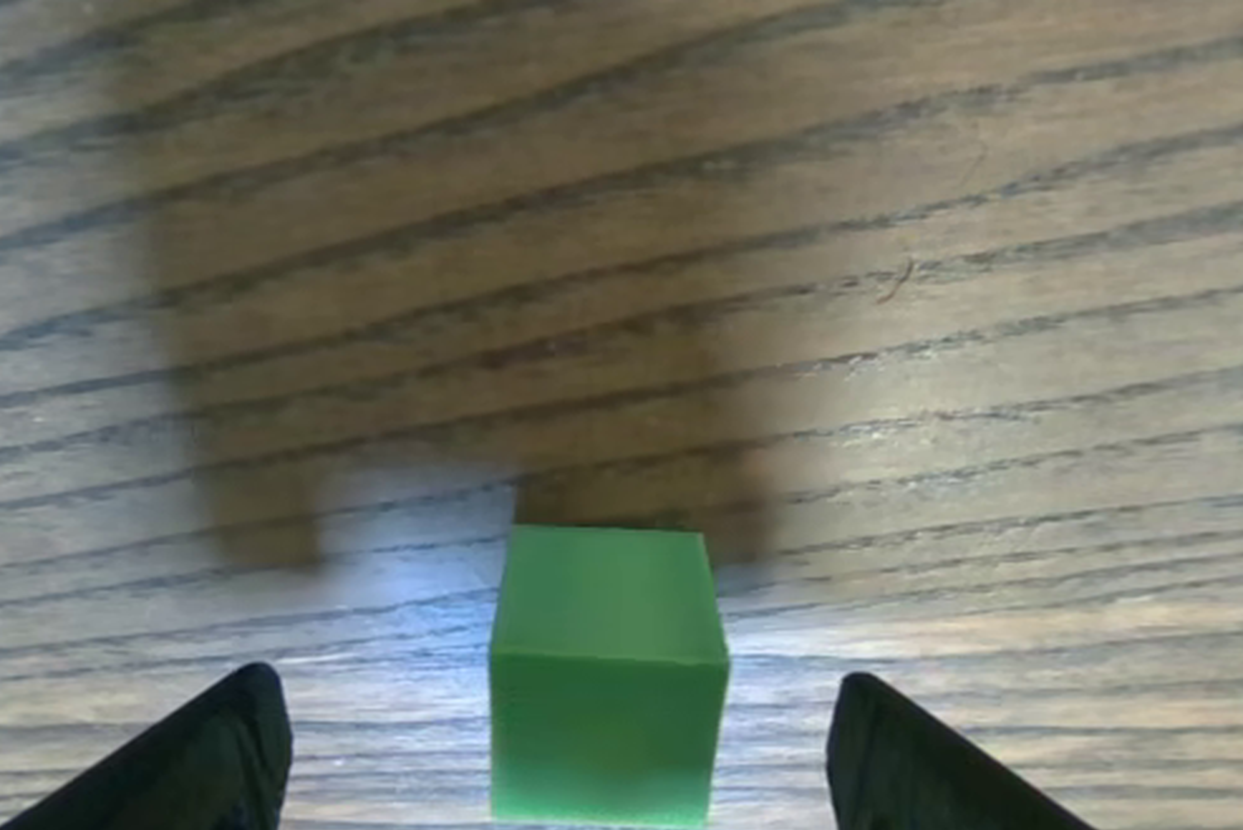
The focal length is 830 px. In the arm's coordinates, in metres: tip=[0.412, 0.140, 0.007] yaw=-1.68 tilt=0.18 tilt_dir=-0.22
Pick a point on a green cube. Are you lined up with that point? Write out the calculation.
Green cube: at (608, 672)
Where the gripper would land: (561, 703)
Gap right in the image ≈ 0.005 m
Gap up in the image ≈ 0.010 m
Image right, in the arm's axes = (cos(yaw), sin(yaw)) = (cos(-1.68), sin(-1.68)) = (-0.109, -0.994)
Image up, in the arm's axes = (-sin(yaw), cos(yaw)) = (0.994, -0.109)
Move = gap right * image right + gap up * image up = 0.005 * (-0.109, -0.994) + 0.010 * (0.994, -0.109) = (0.009, -0.006) m
New position = tip + move = (0.412, 0.140) + (0.009, -0.006) = (0.421, 0.134) m
Distance to move = sqrt(0.009^2 + (-0.006)^2) = 0.011 m
Lined up (within 0.02 m)? 0.011 < 0.02, so yes
